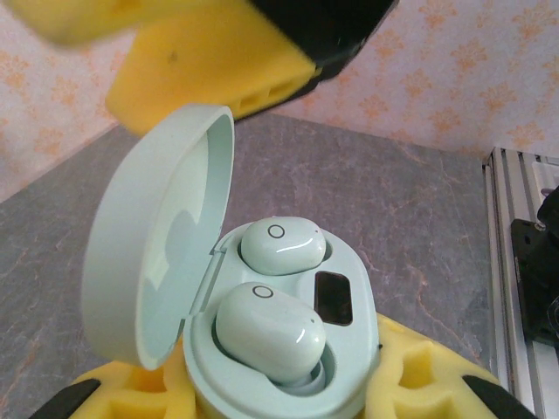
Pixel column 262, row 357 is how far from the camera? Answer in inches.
Pixel column 262, row 357 sits about 2.3 in away.
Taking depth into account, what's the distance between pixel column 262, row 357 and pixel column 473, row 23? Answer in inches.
~26.8 in
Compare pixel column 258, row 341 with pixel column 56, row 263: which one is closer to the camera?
Pixel column 258, row 341 is in front.
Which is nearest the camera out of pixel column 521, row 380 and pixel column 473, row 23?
Pixel column 521, row 380 is the nearer one.
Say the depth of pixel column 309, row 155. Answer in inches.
The depth is 25.1 in.
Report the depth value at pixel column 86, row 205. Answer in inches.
Roughly 20.9 in.
